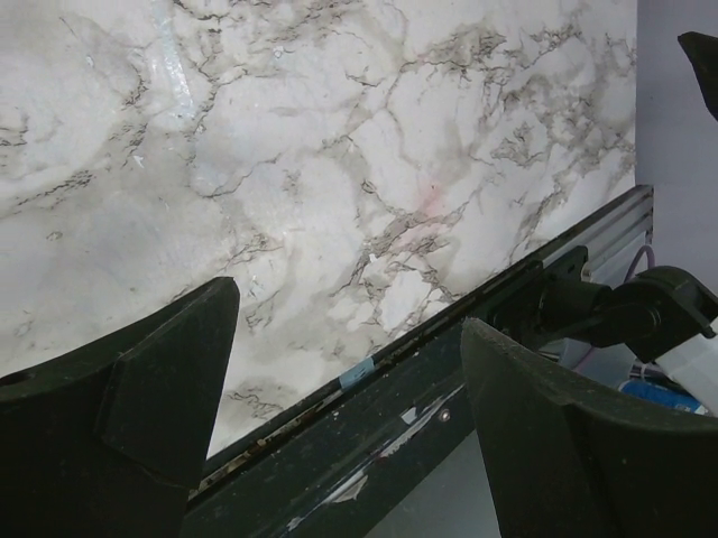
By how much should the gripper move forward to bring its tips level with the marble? 17.1 centimetres.
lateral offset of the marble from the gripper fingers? 0.2 centimetres to the right.
